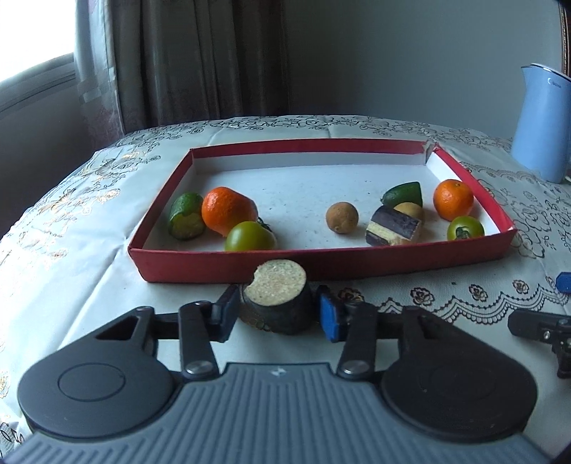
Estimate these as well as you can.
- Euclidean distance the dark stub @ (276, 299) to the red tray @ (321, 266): 4.3 cm
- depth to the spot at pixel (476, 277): 16.8 cm
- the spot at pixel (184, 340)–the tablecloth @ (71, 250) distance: 23.6 cm
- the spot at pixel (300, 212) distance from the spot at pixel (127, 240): 16.8 cm
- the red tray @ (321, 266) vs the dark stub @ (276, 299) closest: the dark stub
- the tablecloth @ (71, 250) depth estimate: 21.7 cm
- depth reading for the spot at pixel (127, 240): 22.6 cm
